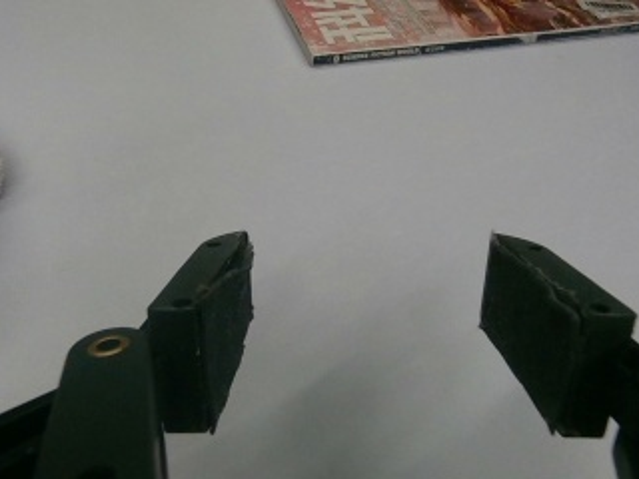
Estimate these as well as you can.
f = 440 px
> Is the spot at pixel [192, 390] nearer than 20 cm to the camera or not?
yes
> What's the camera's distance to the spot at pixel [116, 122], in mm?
about 203 mm
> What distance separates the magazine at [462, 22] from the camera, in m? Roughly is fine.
about 0.27 m
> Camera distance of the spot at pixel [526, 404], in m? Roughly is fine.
about 0.13 m
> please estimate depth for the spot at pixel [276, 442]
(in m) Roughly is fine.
about 0.12 m
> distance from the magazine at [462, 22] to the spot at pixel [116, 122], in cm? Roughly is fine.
about 21 cm
